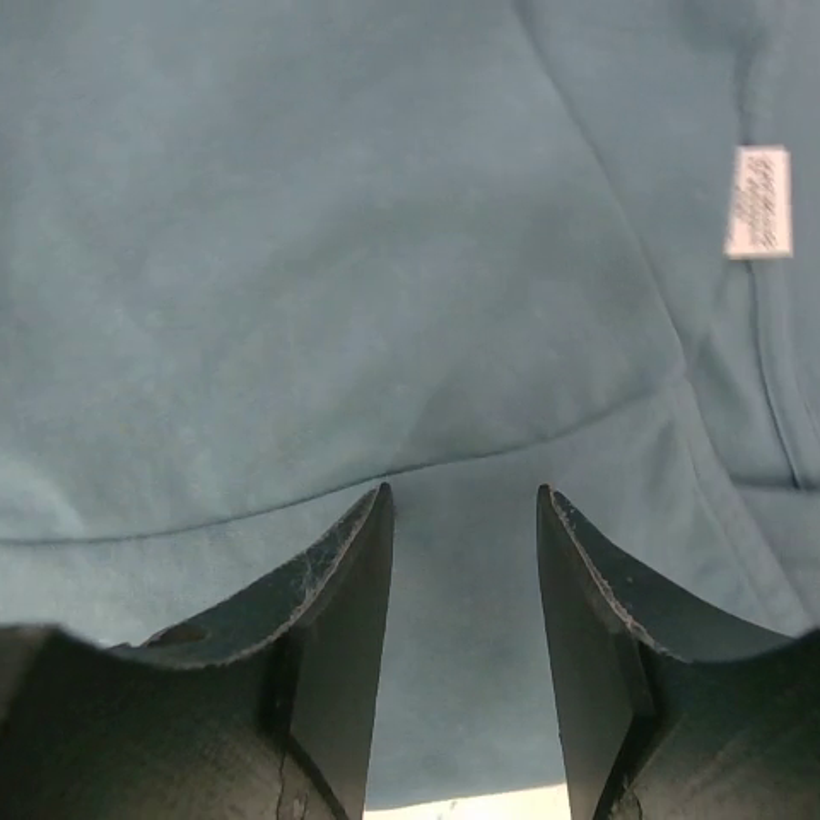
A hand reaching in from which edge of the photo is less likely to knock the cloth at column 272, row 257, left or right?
right

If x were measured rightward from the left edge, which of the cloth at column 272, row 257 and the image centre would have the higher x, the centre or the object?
the centre

